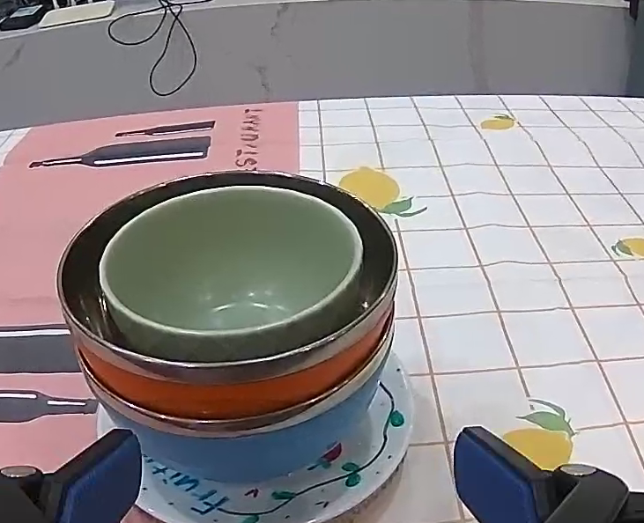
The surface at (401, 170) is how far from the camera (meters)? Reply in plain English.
The photo places the surface at (401, 170) at a depth of 0.545 meters.

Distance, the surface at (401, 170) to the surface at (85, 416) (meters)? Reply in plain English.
From the surface at (401, 170) to the surface at (85, 416) it is 0.331 meters.

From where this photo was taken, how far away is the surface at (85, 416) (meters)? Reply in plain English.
The z-distance from the camera to the surface at (85, 416) is 0.328 meters.

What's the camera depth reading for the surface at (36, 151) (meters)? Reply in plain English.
In camera coordinates, the surface at (36, 151) has a depth of 0.611 meters.

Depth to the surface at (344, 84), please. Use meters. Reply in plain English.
From where the picture was taken, the surface at (344, 84) is about 1.656 meters away.

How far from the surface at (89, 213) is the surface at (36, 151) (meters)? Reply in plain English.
The direct distance between the surface at (36, 151) and the surface at (89, 213) works out to 0.165 meters.

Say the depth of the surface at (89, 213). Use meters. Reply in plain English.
The surface at (89, 213) lies at roughly 0.502 meters from the camera.

